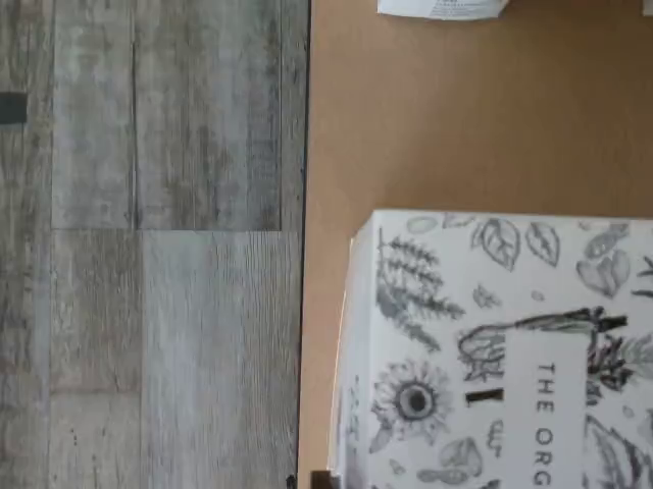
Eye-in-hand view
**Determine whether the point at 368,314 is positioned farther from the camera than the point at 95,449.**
no

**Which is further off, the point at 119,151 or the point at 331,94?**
the point at 119,151

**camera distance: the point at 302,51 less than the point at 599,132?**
no

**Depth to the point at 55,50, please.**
36.9 cm

